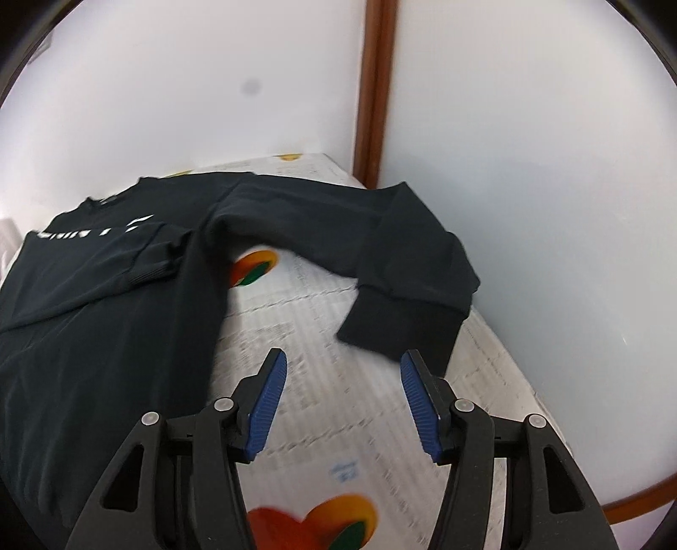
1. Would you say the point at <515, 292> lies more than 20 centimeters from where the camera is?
Yes
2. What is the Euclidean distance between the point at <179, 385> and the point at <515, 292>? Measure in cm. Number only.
37.9
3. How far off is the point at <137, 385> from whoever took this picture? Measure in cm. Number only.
13.2
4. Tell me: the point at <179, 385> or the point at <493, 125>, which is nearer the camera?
point at <179, 385>
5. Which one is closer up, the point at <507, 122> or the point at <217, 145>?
point at <507, 122>
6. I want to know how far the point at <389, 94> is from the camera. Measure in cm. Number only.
42.7
